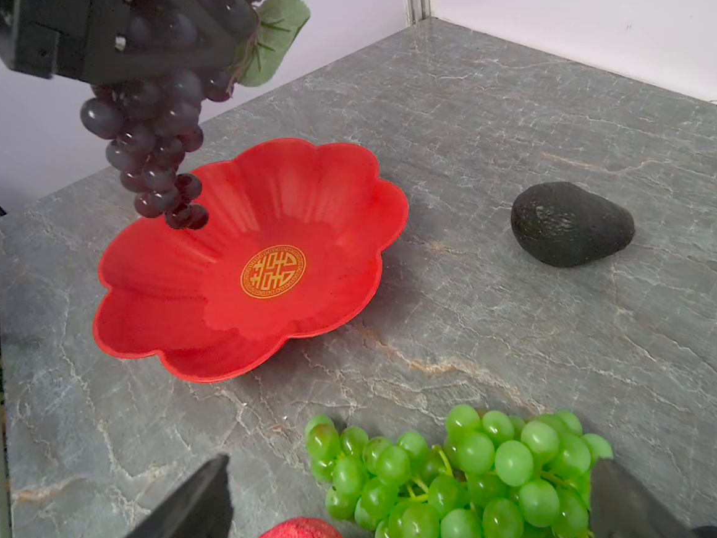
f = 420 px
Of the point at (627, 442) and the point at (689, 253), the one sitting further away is the point at (689, 253).
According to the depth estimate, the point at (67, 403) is 0.35 m from the camera.
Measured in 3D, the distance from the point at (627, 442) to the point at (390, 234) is 0.20 m.
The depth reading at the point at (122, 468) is 0.30 m.
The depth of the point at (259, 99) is 0.64 m.
